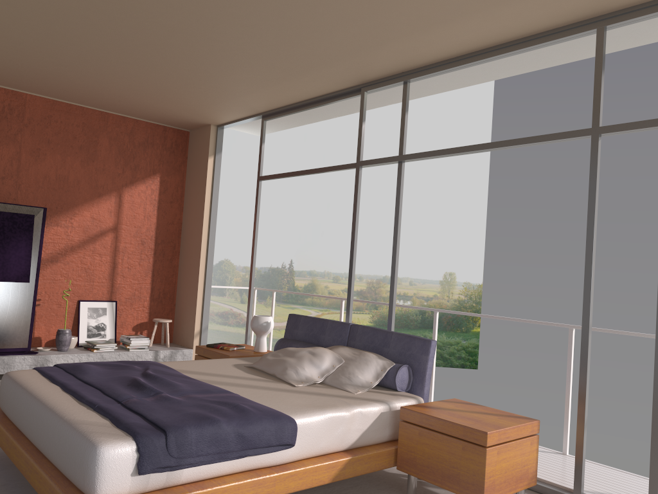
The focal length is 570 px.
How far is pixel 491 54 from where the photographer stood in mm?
4341

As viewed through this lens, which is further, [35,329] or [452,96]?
[452,96]

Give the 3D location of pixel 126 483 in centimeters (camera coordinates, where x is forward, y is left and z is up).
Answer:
(251, 89, -104)

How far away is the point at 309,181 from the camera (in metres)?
24.4

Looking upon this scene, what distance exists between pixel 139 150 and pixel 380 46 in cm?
403

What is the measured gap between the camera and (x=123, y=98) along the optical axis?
6451mm

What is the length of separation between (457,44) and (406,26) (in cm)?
50

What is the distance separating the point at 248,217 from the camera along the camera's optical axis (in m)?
24.2

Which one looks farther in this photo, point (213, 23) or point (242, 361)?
point (242, 361)

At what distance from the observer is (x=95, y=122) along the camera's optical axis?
6.95 metres

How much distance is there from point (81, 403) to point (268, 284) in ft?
69.3

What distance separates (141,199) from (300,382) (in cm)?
433

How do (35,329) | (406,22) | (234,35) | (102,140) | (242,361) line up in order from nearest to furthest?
(406,22)
(234,35)
(242,361)
(35,329)
(102,140)

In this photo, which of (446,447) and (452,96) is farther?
(452,96)

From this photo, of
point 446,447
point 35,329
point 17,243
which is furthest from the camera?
point 35,329

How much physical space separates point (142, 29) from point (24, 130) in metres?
2.81

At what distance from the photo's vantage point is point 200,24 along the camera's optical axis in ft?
14.1

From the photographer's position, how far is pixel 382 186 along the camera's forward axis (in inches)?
963

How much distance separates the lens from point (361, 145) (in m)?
5.35

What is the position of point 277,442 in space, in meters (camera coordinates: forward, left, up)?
(2.98, 0.27, -1.02)

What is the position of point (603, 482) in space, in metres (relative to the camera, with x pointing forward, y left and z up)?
(3.86, -1.86, -1.60)

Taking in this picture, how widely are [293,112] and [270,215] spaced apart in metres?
18.1

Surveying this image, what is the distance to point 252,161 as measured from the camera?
24340 millimetres
